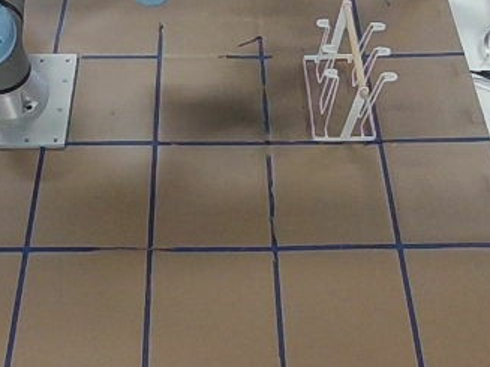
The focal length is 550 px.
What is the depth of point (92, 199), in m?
1.116
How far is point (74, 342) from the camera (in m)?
0.978
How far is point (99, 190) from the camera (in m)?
1.125
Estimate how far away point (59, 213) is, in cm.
110.0
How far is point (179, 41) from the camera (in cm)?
132.2
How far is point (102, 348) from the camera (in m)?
0.973
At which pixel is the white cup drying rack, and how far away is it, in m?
(343, 95), 1.235 m
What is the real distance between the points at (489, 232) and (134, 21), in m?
0.917
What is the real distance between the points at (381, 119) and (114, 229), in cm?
61.7
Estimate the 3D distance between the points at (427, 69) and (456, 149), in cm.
21.4
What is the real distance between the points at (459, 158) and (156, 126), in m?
0.640
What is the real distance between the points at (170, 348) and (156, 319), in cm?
5.6
